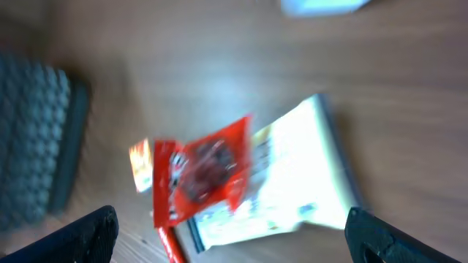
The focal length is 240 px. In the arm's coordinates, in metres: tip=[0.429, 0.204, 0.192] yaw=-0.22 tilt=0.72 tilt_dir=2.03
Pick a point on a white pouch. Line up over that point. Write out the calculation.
White pouch: at (300, 182)
Where the gripper would land: (308, 184)
Gap right in the image: about -0.008 m
Gap up in the image: about 0.001 m
Image right, in the arm's axes = (cos(yaw), sin(yaw)) = (cos(-0.22), sin(-0.22)) = (0.976, -0.218)
Image up, in the arm's axes = (-sin(yaw), cos(yaw)) = (0.218, 0.976)
Move = gap right * image right + gap up * image up = -0.008 * (0.976, -0.218) + 0.001 * (0.218, 0.976) = (-0.008, 0.003) m
New position = tip + move = (0.429, 0.204) + (-0.008, 0.003) = (0.421, 0.207) m
Length of the move = sqrt((-0.008)^2 + 0.003^2) = 0.009 m
Already lined up (within 0.02 m)? 0.009 < 0.02, so yes
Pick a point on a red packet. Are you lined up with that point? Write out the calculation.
Red packet: at (201, 172)
Where the gripper would land: (308, 184)
Gap right in the image: about -0.110 m
Gap up in the image: about 0.008 m
Image right, in the arm's axes = (cos(yaw), sin(yaw)) = (cos(-0.22), sin(-0.22)) = (0.976, -0.218)
Image up, in the arm's axes = (-sin(yaw), cos(yaw)) = (0.218, 0.976)
Move = gap right * image right + gap up * image up = -0.110 * (0.976, -0.218) + 0.008 * (0.218, 0.976) = (-0.106, 0.032) m
New position = tip + move = (0.429, 0.204) + (-0.106, 0.032) = (0.323, 0.236) m
Length of the move = sqrt((-0.106)^2 + 0.032^2) = 0.111 m
Lined up (within 0.02 m)? 0.111 >= 0.02, so no
